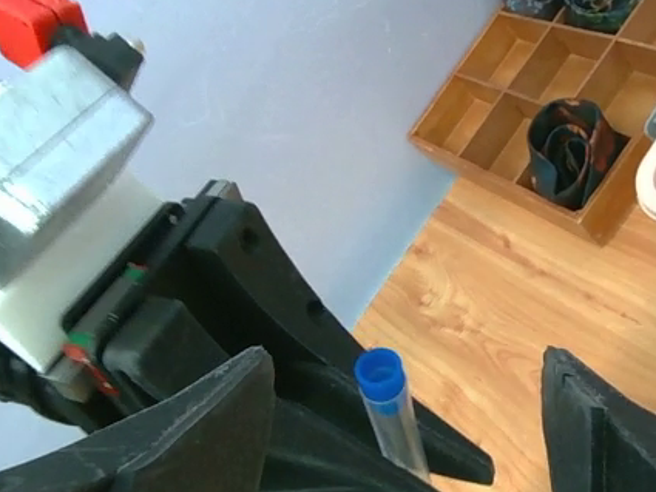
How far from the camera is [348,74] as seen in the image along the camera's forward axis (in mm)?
678

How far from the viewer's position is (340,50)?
26.12 inches

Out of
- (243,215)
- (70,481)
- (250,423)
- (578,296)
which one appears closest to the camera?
(70,481)

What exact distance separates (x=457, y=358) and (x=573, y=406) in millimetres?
522

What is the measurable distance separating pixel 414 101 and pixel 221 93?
0.22 metres

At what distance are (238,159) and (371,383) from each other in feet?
1.64

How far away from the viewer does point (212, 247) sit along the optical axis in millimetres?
191

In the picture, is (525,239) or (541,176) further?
(525,239)

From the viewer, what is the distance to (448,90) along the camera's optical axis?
73.0 centimetres

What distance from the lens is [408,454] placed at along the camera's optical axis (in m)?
0.20

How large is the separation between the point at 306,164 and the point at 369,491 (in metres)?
0.52

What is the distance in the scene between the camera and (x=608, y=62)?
0.60m

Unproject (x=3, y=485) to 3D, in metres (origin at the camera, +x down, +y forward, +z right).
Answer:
(0.028, 0.081, -0.037)

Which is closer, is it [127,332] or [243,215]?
[127,332]

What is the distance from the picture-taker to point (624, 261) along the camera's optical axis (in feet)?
1.76

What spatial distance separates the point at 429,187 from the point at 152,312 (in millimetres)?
610

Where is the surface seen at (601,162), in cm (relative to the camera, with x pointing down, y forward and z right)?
(-7.0, 52.7, 22.7)

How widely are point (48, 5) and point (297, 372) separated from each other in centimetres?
11.8

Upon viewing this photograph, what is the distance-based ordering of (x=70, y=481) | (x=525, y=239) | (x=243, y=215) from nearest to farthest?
(x=70, y=481)
(x=243, y=215)
(x=525, y=239)

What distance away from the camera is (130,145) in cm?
15.8

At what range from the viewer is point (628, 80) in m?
0.61

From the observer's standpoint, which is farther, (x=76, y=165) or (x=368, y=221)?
(x=368, y=221)

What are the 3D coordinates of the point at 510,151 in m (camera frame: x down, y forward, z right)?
(-0.099, 0.679, 0.191)
